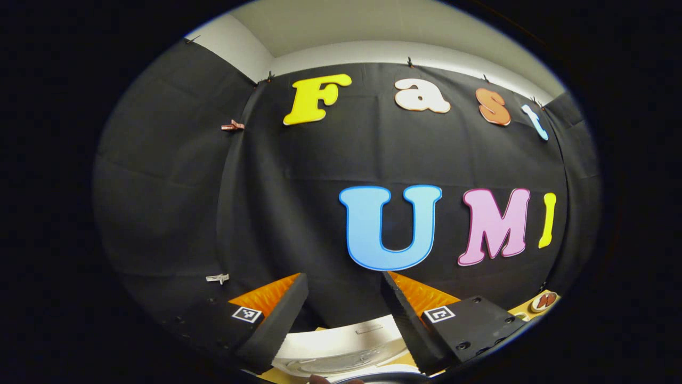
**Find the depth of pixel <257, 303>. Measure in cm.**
approx. 8 cm

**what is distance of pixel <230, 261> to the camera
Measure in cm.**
approx. 52 cm

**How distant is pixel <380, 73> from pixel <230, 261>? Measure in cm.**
approx. 115 cm

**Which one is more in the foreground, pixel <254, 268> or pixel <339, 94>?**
pixel <254, 268>

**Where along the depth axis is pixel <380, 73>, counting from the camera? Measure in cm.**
approx. 60 cm

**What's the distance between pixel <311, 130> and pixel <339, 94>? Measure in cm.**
approx. 24 cm

